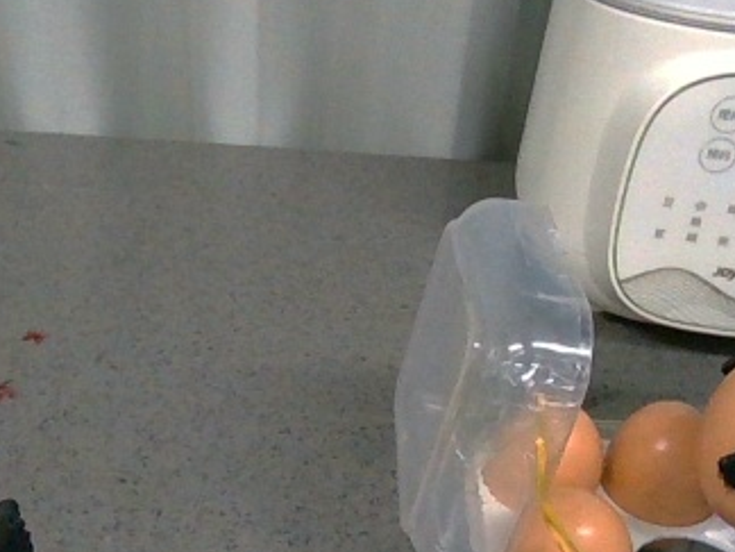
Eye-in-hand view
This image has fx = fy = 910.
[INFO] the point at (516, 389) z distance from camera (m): 0.217
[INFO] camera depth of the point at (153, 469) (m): 0.366
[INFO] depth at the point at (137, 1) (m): 0.663
